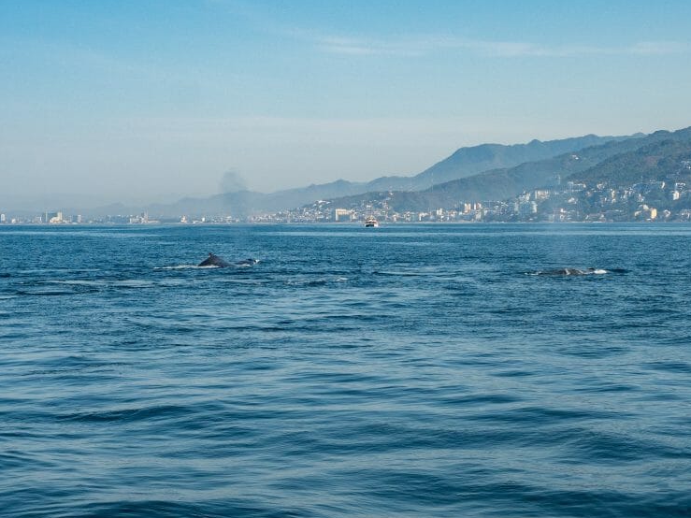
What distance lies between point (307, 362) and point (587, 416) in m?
11.4

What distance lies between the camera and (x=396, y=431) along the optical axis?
69.6ft

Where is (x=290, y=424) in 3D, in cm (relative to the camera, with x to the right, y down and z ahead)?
(-128, 383, 2189)

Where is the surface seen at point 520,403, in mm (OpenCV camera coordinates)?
(4438, 3672, 24429)

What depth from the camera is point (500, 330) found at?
1588 inches

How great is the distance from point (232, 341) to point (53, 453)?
18274mm

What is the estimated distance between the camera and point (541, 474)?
1760 centimetres

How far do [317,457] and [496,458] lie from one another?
352 centimetres

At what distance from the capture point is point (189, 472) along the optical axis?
1754 cm

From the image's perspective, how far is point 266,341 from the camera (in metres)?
37.2

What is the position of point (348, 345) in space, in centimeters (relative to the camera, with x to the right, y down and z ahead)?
(10, 329, 3614)

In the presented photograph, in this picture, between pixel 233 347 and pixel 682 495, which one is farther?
pixel 233 347

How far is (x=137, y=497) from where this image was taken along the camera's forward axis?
51.8 feet

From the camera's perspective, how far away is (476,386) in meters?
27.0

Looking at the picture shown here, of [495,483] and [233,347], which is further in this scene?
[233,347]

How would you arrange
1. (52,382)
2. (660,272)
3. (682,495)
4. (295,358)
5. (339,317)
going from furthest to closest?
(660,272)
(339,317)
(295,358)
(52,382)
(682,495)

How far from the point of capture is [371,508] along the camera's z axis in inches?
609

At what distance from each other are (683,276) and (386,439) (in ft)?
200

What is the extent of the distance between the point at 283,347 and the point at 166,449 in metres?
16.3

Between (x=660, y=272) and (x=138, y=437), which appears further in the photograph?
(x=660, y=272)

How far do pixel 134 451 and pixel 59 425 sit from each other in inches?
130

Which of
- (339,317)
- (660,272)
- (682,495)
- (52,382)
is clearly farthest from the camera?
(660,272)

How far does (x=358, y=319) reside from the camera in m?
45.9
